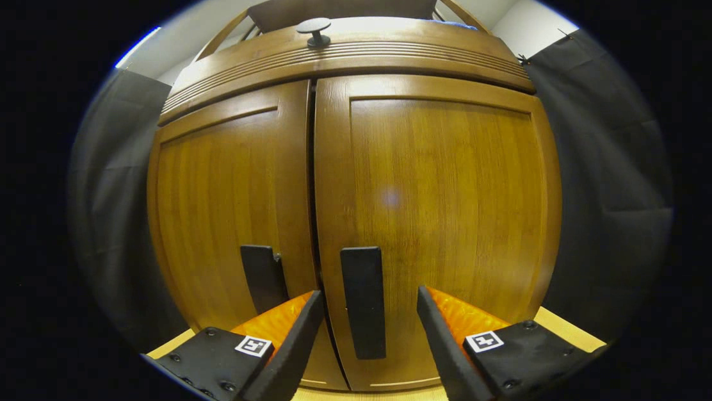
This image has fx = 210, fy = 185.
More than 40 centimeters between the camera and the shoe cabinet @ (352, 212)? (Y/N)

N

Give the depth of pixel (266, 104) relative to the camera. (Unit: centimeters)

It's roughly 18.0 centimeters from the lens.

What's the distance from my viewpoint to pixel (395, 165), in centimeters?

It's 17.3 centimeters away.

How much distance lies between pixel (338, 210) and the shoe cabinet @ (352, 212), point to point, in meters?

I'd say 0.012 meters.

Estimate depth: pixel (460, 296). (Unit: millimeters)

About 172 millimeters.

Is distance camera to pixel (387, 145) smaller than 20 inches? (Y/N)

Y

